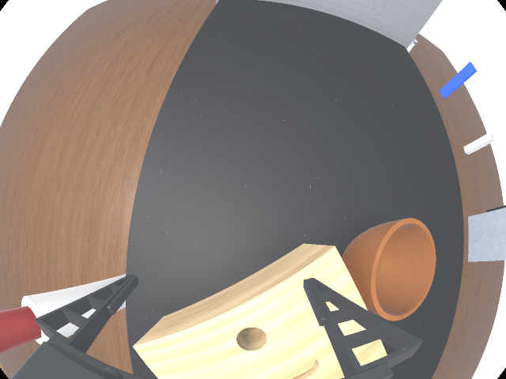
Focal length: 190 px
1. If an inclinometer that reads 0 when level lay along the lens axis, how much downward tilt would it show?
76°.
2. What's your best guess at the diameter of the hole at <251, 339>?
2.0 centimetres.
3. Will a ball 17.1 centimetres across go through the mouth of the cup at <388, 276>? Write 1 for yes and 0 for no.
0
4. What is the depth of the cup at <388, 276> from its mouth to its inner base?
7.0 centimetres.
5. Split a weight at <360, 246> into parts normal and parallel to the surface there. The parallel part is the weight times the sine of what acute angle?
84°.
